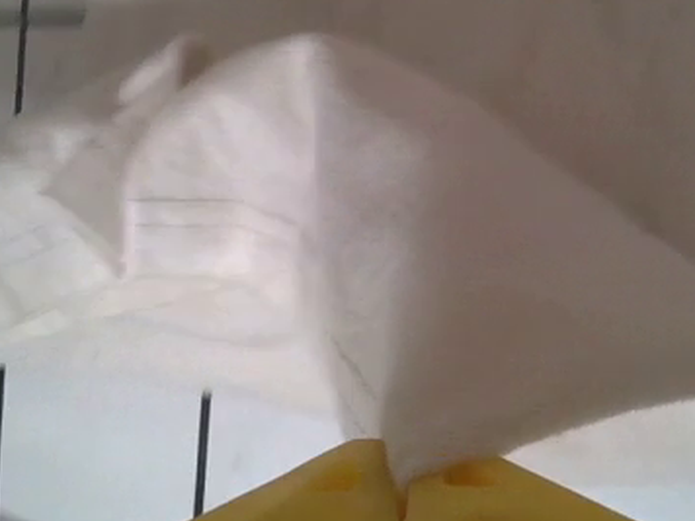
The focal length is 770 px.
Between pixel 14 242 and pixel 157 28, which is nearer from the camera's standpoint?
pixel 14 242

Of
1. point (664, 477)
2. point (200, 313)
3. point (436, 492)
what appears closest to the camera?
point (436, 492)

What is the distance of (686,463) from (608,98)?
9.7cm

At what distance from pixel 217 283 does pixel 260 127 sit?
0.199ft

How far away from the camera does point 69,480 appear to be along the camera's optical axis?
0.301 m

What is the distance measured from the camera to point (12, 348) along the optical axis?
0.309 m

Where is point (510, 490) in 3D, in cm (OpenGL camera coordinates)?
(1.6, -2.3, -7.7)

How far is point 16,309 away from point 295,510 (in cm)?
17.7

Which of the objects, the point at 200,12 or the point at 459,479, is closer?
the point at 459,479

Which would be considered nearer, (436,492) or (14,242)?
(436,492)

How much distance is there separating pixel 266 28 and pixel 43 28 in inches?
4.00

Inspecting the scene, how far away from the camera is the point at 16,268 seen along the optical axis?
0.220 m

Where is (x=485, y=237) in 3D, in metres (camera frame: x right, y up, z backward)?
(0.029, 0.005, -0.161)

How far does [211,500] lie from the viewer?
271mm

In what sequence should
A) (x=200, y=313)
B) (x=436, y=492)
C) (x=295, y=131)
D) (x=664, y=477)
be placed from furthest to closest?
(x=200, y=313), (x=664, y=477), (x=295, y=131), (x=436, y=492)

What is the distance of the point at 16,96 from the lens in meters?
0.304

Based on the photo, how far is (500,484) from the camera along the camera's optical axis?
0.078 meters

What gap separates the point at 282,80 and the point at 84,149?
0.197 ft

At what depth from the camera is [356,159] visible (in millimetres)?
168

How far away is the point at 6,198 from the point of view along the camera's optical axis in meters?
0.211

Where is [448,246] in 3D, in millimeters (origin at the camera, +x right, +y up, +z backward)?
(21, 3, -161)

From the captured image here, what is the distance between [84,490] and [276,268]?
5.69 inches

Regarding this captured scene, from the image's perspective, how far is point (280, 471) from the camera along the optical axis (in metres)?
0.257
